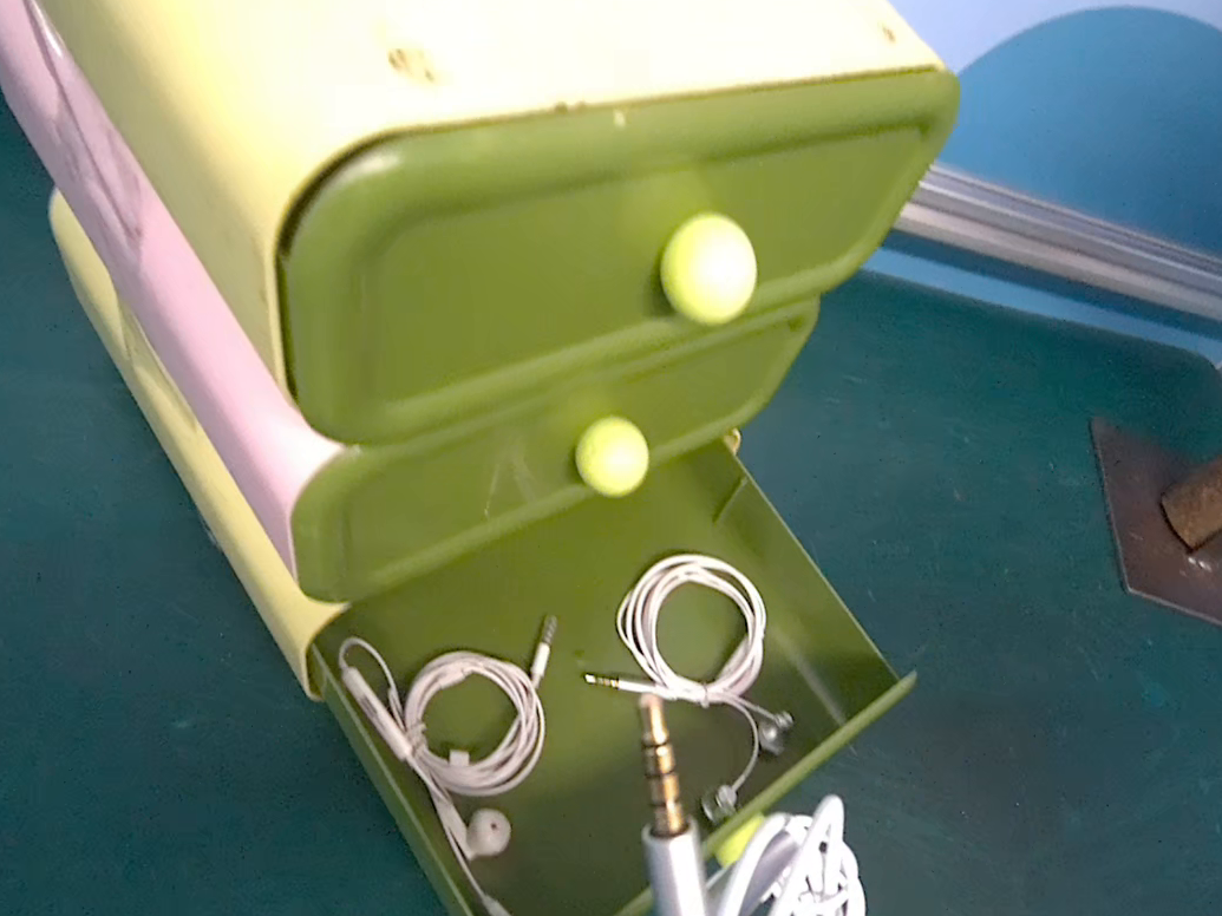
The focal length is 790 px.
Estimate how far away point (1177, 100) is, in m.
0.520
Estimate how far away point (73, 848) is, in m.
0.251
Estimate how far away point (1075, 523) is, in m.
0.495
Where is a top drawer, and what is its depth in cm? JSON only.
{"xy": [470, 272], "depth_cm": 15.3}
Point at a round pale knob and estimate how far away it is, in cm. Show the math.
Position in the image: (706, 256)
Edges: (661, 269), (756, 269)
Span in the image = 756 - 661 = 95 px
Real span ≈ 2.2 cm
Depth = focal length × real span / span in the image = 790 × 2.2 / 95 = 18.3 cm
